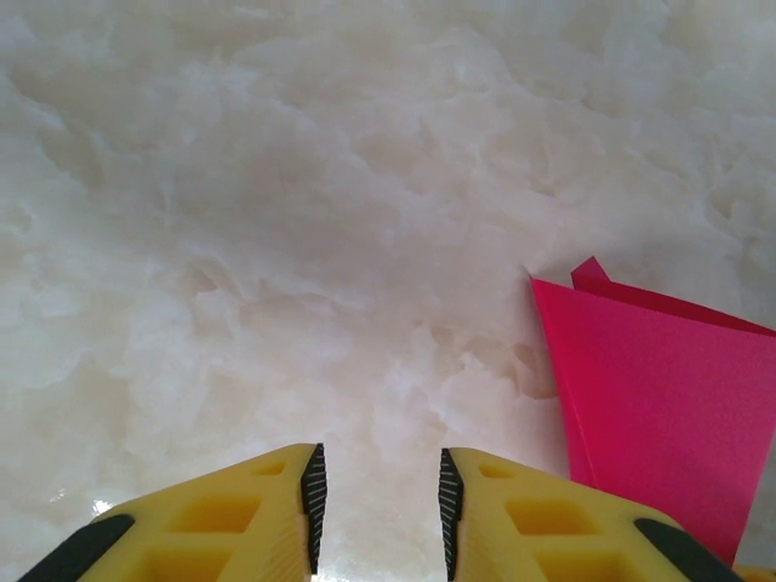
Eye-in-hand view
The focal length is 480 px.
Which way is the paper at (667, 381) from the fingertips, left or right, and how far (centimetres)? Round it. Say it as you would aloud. twelve centimetres right
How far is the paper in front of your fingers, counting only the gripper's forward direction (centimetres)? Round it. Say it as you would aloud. ten centimetres
